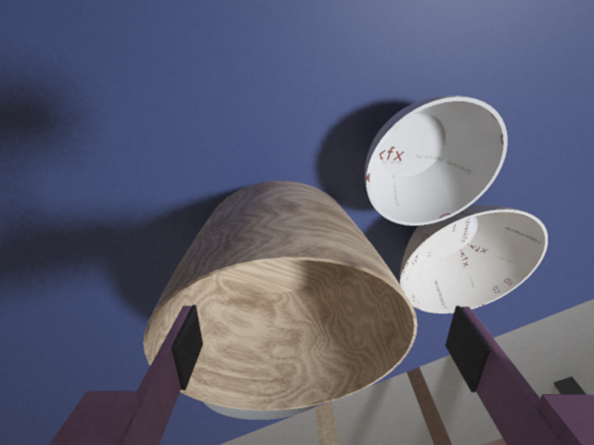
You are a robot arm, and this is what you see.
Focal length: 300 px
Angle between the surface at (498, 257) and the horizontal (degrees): 57
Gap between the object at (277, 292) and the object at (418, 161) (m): 0.021
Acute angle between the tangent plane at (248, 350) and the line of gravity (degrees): 9
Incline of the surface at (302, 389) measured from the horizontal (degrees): 85
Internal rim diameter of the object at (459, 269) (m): 0.132
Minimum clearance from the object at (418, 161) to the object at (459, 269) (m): 0.005
